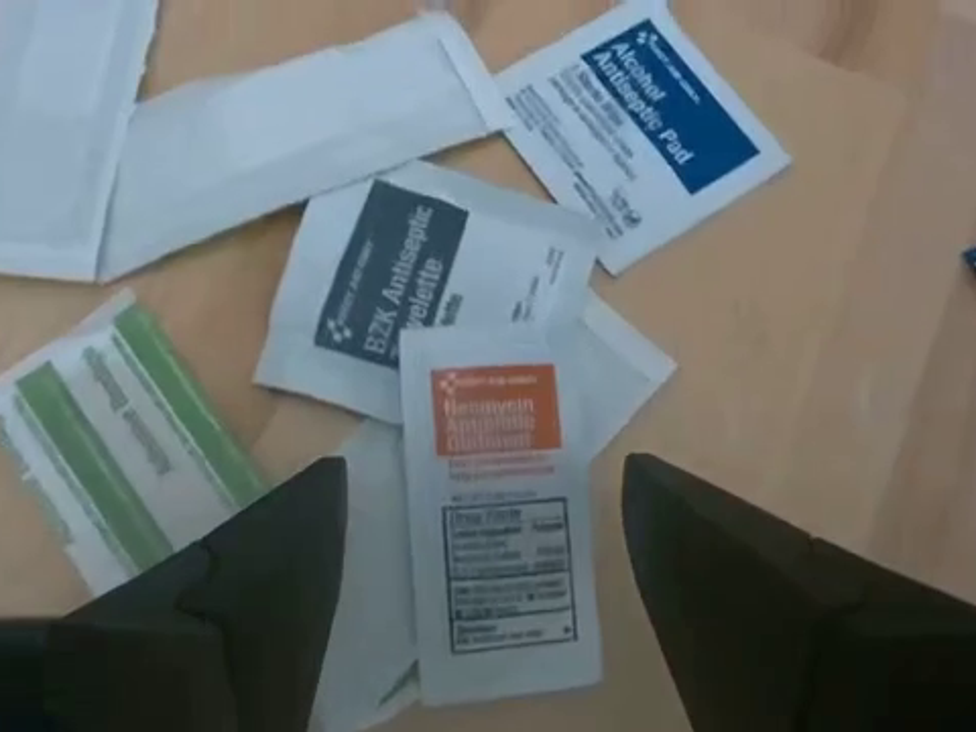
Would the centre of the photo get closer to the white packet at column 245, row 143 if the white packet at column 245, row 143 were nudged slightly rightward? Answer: yes
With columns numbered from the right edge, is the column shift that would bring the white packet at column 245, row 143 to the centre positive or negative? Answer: negative
